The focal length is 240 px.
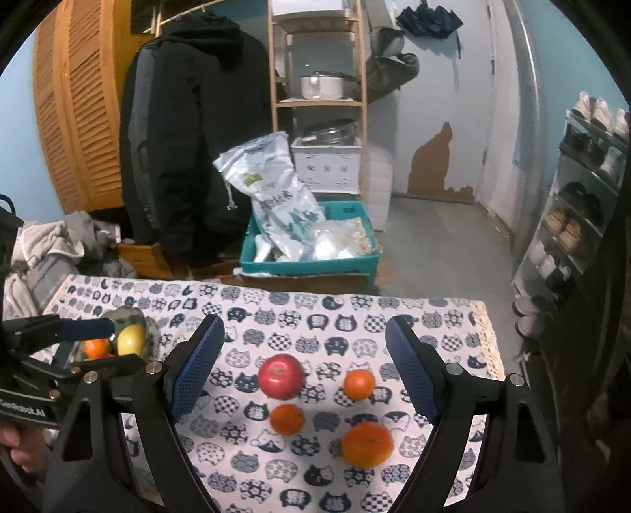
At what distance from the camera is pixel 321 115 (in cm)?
92.1

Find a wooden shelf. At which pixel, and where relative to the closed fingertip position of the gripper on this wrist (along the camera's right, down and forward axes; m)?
(315, 102), offset (0.032, -0.517, 0.529)

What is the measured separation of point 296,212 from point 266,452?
0.574m

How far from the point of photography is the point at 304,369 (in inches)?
14.49

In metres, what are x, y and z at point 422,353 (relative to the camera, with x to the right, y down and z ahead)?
(0.045, 0.038, 0.081)

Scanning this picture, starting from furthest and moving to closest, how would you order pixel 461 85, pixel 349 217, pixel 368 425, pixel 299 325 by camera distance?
pixel 461 85, pixel 349 217, pixel 299 325, pixel 368 425

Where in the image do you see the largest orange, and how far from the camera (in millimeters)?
(366, 444), 222 millimeters

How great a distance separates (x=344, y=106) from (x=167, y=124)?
0.711 metres

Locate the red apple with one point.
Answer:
[280,375]

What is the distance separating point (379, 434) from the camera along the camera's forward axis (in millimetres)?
232

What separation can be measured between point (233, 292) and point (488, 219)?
67.10 inches

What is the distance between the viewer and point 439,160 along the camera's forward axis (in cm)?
138.8

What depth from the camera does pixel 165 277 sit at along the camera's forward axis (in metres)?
0.990

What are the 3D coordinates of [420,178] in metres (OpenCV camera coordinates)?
(0.805, -0.536, 1.497)

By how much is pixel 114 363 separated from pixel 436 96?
1.737m

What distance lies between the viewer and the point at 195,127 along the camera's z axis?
1.801 feet

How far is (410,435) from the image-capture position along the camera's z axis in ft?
0.842

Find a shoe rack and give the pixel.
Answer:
(580, 205)

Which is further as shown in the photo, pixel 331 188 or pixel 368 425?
pixel 331 188

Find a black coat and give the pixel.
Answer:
(189, 138)

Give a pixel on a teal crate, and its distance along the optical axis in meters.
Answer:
[307,264], 0.585 meters

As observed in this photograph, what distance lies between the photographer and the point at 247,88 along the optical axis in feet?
2.082
